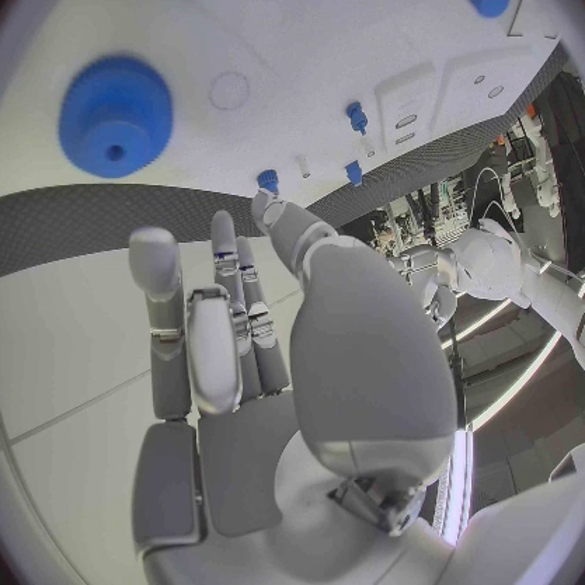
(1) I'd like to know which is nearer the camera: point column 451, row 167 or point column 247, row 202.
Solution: point column 247, row 202
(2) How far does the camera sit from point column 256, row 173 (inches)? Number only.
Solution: 6.9
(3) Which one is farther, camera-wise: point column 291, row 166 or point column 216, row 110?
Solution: point column 291, row 166
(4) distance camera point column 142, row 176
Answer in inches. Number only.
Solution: 4.1
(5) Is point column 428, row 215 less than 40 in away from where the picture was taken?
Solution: yes
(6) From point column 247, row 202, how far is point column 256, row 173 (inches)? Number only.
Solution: 2.6
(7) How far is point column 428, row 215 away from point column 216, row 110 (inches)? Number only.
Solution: 31.9
